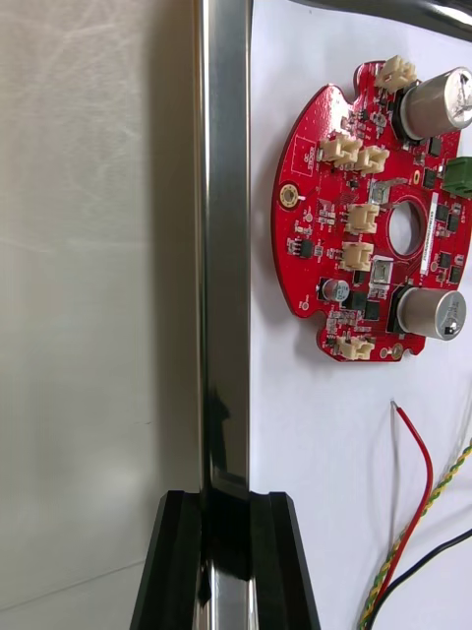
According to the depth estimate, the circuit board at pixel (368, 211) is 0.133 m from the camera.
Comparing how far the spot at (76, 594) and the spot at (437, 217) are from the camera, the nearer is the spot at (76, 594).
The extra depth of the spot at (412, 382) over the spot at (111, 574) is 0.063 m.
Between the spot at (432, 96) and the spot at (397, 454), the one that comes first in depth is the spot at (432, 96).
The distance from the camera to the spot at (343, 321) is 0.143 m.
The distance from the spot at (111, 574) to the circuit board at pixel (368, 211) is 0.142 m.
